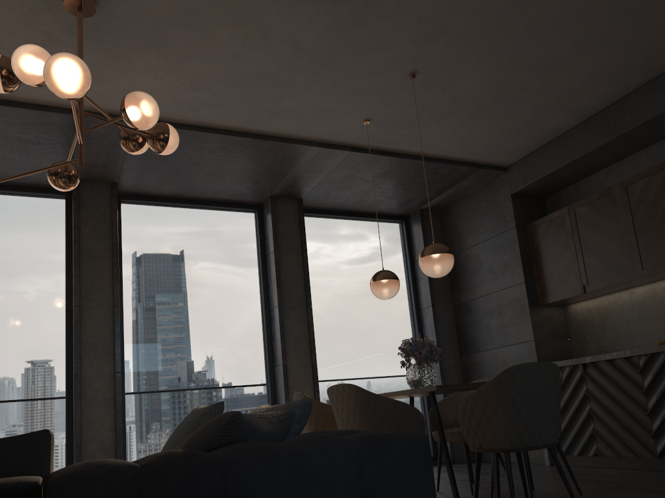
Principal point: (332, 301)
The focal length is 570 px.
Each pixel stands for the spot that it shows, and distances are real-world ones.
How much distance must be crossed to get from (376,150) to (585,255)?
2180 millimetres

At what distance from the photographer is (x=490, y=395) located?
9.95 feet

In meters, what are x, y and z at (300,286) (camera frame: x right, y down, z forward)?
(-0.34, -0.16, 6.07)

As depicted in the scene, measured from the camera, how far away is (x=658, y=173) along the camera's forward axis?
15.4 feet

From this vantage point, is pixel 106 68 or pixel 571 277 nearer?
pixel 106 68

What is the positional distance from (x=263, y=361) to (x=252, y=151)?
217cm

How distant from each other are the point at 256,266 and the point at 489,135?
8.87 feet

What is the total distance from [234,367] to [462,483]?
8.16 ft

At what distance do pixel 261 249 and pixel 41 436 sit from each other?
15.5 feet

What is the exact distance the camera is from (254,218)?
631 centimetres

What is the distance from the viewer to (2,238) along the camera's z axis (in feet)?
17.0

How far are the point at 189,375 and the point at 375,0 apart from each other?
12.3ft

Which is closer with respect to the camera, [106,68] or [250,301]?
[106,68]

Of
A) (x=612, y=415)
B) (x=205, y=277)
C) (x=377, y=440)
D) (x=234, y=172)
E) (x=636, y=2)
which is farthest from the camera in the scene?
(x=205, y=277)

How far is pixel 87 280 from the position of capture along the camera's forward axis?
517 centimetres

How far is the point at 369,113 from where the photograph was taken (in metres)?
4.72

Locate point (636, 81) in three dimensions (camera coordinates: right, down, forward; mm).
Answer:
(2437, -1769, 4603)

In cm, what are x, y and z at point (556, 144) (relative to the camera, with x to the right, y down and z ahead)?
(214, -150, 547)

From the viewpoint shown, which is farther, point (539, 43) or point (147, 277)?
point (147, 277)

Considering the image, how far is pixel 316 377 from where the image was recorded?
589 centimetres

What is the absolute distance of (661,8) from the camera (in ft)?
12.3

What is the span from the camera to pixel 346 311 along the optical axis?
258 inches

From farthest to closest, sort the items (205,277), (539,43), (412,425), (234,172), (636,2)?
(205,277)
(234,172)
(539,43)
(636,2)
(412,425)
